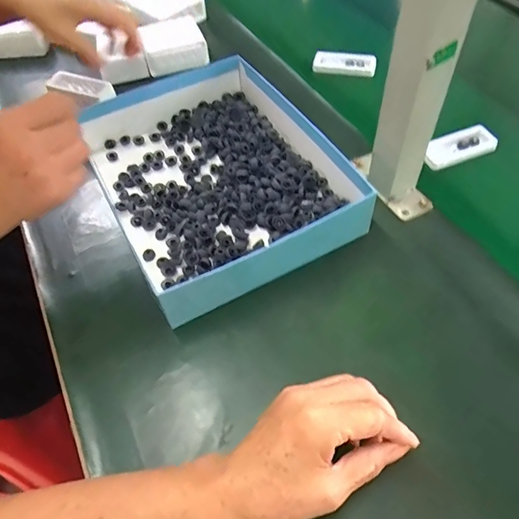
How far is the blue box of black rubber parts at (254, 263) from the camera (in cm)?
49.1
